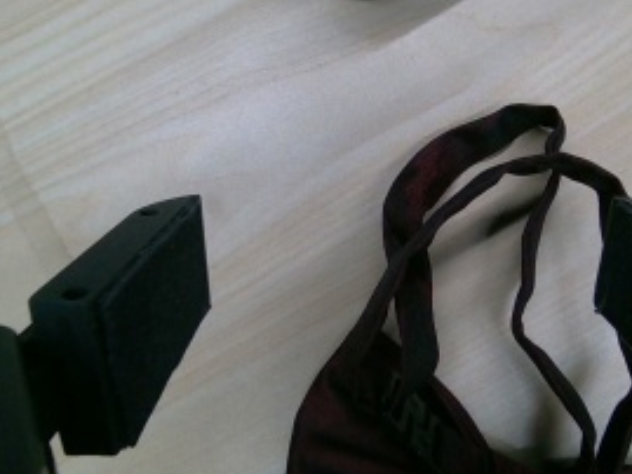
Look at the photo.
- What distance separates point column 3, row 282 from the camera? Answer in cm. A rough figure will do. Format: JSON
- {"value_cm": 17}
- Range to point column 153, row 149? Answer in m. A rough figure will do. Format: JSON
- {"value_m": 0.17}
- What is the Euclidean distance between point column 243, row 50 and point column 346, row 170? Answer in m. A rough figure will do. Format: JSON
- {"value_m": 0.05}
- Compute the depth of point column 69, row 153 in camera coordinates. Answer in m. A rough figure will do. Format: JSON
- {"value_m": 0.17}
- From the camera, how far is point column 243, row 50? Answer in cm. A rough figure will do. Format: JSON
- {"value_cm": 17}
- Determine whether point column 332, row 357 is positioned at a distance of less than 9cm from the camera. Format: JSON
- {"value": false}
